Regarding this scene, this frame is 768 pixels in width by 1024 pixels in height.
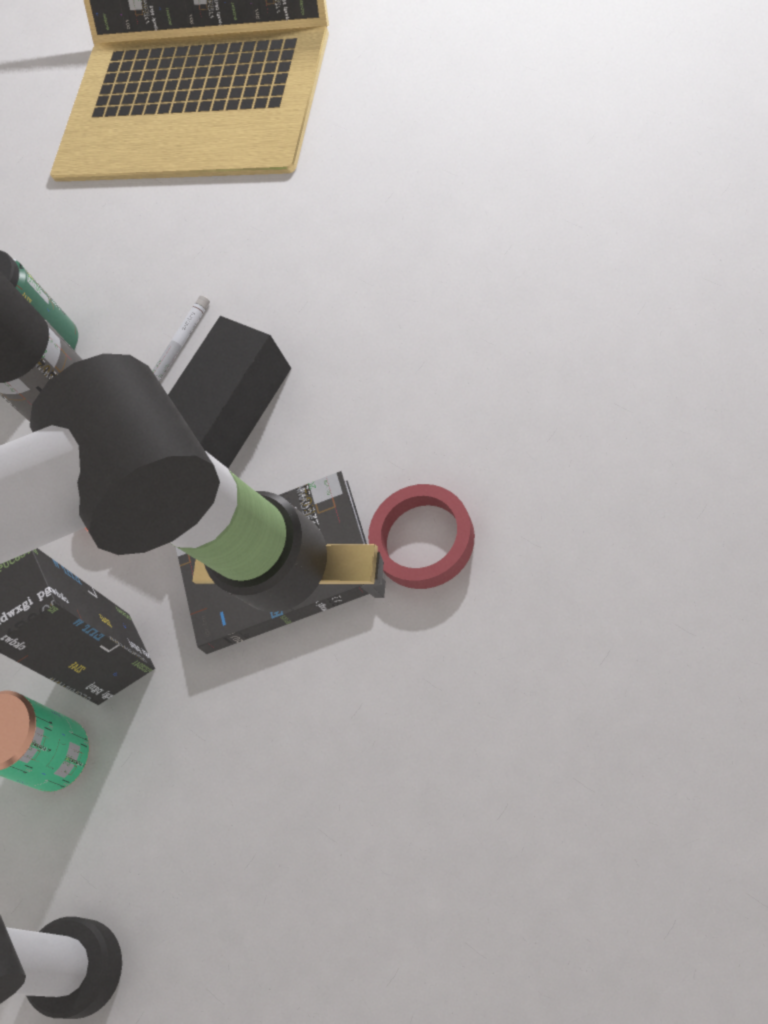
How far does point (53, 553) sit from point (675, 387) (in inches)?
26.56

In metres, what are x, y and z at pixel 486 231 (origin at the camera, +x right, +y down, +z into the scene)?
(0.113, -0.310, 1.260)

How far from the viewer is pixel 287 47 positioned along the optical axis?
1.437 meters

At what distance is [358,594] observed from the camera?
111.2 cm

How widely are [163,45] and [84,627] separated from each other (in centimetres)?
86.2

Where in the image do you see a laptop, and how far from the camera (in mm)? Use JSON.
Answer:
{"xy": [193, 89], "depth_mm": 1451}

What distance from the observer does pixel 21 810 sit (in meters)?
1.119

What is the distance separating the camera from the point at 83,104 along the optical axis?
149.2 cm

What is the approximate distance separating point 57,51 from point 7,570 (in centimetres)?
89.8

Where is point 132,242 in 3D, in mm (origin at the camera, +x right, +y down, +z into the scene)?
(-306, -328, 1387)

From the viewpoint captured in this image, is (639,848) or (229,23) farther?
(229,23)

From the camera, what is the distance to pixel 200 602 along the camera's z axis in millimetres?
1135

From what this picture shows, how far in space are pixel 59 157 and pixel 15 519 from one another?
110.0 centimetres

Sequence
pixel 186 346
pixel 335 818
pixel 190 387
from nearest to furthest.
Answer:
pixel 335 818 → pixel 190 387 → pixel 186 346

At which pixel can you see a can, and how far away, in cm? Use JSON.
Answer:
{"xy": [39, 744], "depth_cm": 103.9}

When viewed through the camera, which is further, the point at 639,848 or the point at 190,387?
the point at 190,387

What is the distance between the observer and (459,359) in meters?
1.201

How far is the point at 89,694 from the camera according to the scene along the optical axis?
43.98 inches

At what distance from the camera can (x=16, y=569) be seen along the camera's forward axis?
994mm
